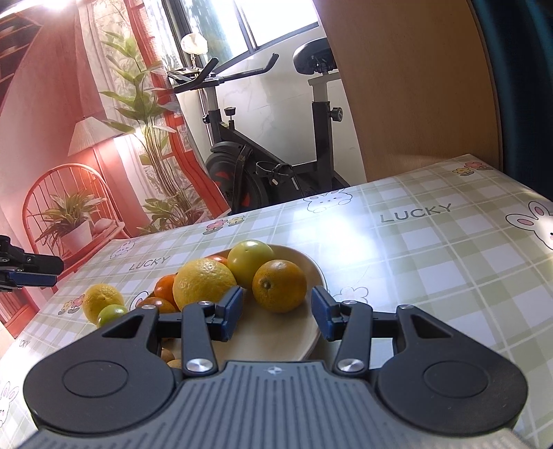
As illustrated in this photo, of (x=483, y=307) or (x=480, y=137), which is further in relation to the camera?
(x=480, y=137)

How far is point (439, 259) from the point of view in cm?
18.6

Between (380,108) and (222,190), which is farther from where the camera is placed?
(222,190)

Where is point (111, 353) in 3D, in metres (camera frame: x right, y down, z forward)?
(-0.044, 0.034, 0.053)

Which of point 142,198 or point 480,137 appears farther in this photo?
point 142,198

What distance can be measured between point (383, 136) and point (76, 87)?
1.087 meters

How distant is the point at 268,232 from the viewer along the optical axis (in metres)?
0.346

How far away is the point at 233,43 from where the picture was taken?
1.258m

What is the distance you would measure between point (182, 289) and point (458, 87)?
0.501 m

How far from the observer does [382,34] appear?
336 millimetres

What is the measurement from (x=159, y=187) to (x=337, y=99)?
0.863 metres

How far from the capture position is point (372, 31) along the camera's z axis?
0.344 metres

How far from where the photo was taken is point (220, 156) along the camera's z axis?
1208mm

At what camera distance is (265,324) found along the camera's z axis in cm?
19.0

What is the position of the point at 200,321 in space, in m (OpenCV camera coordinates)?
(-0.024, 0.031, 0.079)

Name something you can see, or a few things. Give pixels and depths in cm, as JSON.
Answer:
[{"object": "beige plate", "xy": [277, 342], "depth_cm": 17.0}, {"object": "lemon", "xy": [204, 281], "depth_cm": 18.4}, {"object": "yellow-green fruit", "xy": [250, 260], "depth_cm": 21.5}, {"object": "orange", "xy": [279, 285], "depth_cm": 18.2}]

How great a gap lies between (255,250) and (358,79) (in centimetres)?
40.7

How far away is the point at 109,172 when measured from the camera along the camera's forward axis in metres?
0.858
